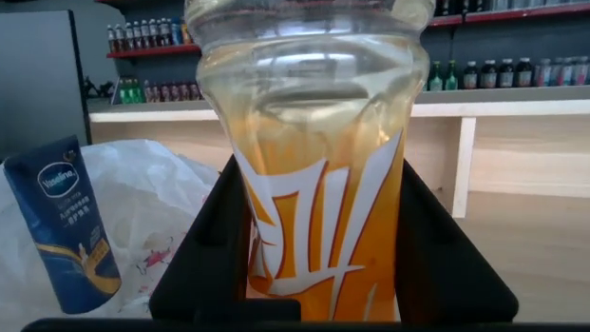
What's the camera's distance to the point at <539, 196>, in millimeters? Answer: 508
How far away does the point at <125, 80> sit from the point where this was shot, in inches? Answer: 88.5
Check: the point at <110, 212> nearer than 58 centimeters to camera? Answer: yes
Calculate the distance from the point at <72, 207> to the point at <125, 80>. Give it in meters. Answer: 2.287
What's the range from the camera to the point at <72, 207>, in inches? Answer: 12.2
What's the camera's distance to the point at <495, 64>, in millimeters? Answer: 1762
